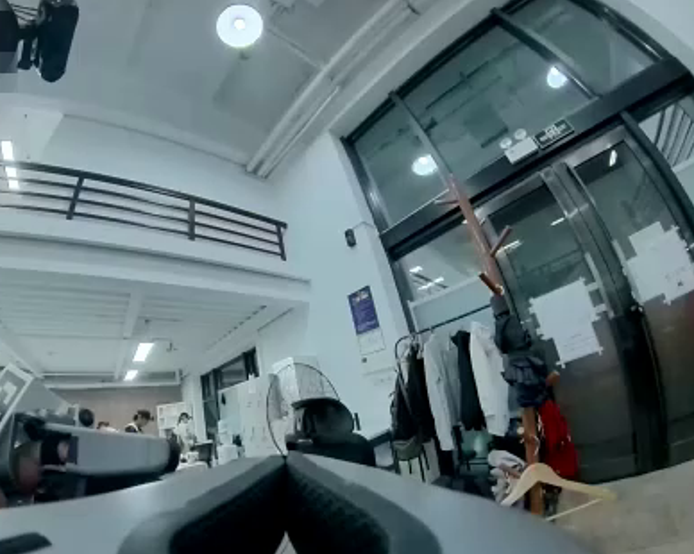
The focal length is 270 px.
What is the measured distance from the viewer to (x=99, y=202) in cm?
196.0

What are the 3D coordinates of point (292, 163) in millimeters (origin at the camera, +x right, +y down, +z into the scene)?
(-767, -1732, 3975)

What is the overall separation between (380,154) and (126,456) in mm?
3841

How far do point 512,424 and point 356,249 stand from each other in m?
2.211

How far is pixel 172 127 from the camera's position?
316.0 cm

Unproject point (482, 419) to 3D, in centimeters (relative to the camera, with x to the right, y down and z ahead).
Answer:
(90.0, 86.1, 154.8)

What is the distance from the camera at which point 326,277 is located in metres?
3.116

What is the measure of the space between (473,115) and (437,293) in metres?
1.934

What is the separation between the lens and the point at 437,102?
301.9cm

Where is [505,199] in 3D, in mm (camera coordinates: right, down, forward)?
(1390, -701, 2315)

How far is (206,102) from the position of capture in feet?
10.907

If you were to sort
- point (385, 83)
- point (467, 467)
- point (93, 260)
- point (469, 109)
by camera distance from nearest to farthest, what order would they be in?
point (93, 260), point (467, 467), point (469, 109), point (385, 83)

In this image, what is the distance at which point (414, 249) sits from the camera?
2.920 meters

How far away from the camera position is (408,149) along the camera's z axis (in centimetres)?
321.3

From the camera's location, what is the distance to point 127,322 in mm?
2545

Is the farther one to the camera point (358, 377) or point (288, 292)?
point (288, 292)

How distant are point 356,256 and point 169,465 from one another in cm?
279.1

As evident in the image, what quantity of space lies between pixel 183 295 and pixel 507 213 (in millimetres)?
3077

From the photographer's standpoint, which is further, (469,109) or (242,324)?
(242,324)

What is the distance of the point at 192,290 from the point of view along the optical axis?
92.01 inches

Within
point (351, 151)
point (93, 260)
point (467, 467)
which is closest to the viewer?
point (93, 260)

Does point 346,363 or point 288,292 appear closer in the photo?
point 346,363

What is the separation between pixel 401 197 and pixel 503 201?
45.49 inches
